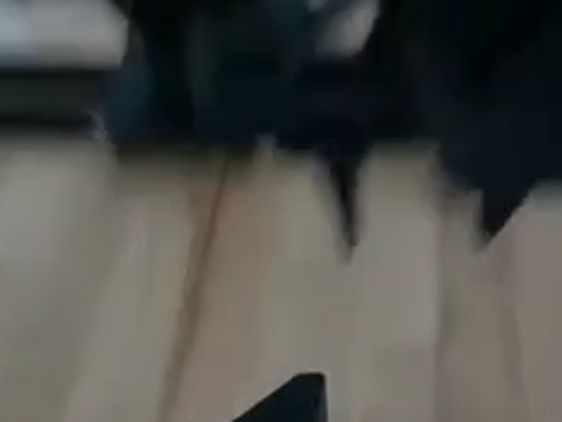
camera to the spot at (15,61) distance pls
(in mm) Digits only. 691
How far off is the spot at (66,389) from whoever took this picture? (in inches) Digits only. 16.8
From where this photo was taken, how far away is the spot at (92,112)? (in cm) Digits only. 62.0
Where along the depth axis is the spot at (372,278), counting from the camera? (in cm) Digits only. 47.8
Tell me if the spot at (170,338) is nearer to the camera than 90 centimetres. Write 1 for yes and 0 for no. 1
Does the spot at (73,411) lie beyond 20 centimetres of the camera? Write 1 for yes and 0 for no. 1
